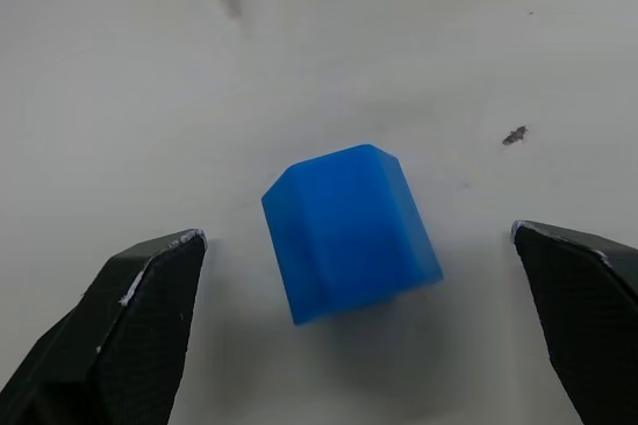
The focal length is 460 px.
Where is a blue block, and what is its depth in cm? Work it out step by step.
Position in the image: (350, 230)
Edges: (326, 154), (370, 305)
Apparent size = √((370 - 326)² + (305 - 154)²) = 157 px
Actual size ≈ 3.1 cm
Distance from the camera = focal length · actual size / apparent size = 460 · 3.1 / 157 = 9.1 cm
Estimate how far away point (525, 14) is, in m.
0.12
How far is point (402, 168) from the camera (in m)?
0.11
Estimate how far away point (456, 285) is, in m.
0.10
